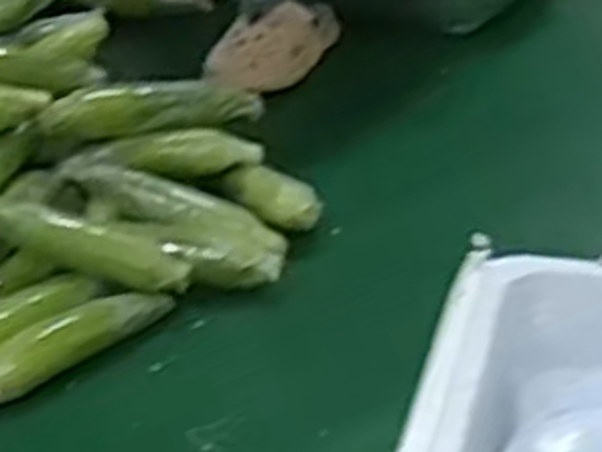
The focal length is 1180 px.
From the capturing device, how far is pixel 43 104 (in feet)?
4.097

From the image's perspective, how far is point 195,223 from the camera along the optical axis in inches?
48.88

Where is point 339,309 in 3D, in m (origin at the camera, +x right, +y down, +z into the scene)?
(0.037, 0.082, 1.168)

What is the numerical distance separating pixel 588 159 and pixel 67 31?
620 mm

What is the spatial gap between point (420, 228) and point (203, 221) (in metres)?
0.237

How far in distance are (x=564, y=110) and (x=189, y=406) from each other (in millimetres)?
690

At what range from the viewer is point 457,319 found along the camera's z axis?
641 millimetres

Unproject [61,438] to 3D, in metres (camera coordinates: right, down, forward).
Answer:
(-0.214, 0.191, 1.033)

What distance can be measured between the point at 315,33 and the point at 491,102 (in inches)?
10.66

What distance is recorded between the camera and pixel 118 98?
1.285 metres

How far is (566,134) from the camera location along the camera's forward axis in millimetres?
1474

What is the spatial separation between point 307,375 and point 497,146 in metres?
0.486

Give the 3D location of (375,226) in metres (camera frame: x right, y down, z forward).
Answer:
(0.079, 0.001, 1.295)

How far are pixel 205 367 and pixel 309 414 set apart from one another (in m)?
0.117

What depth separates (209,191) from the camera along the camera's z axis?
4.297 feet

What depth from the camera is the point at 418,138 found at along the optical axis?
1461 millimetres

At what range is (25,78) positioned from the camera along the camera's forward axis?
1.287 meters

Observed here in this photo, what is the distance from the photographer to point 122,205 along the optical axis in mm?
1283
